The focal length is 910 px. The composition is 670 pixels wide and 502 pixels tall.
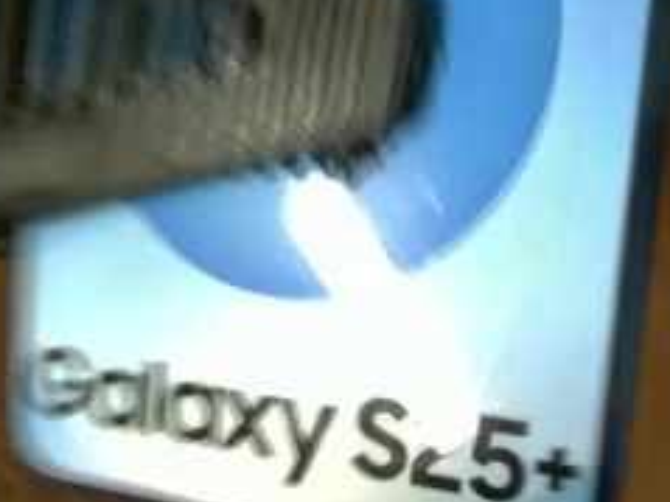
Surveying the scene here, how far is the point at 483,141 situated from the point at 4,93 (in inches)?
2.03

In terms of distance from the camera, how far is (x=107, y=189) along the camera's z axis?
96 millimetres

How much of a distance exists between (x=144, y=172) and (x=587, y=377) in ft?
0.16

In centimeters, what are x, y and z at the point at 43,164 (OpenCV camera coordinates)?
(-3.1, -0.9, 9.8)

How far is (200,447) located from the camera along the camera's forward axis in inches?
3.84

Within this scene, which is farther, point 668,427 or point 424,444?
point 668,427

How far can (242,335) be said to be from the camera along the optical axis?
0.313 ft

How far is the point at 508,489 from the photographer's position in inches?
3.31

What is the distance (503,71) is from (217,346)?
0.04m

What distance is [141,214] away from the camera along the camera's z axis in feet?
0.33

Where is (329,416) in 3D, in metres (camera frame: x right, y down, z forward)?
(0.000, 0.017, 0.091)

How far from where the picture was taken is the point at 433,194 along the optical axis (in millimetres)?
88

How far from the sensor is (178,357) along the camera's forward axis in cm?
9.9

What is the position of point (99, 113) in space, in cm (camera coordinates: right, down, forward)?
(-2.4, -1.4, 9.5)

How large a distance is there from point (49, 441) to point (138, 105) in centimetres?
4.2

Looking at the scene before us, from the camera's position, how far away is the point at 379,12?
0.284 feet

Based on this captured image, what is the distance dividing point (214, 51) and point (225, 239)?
0.062ft

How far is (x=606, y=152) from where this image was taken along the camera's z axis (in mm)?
83

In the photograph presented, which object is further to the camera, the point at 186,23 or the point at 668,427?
the point at 668,427

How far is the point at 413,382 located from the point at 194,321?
0.03 meters
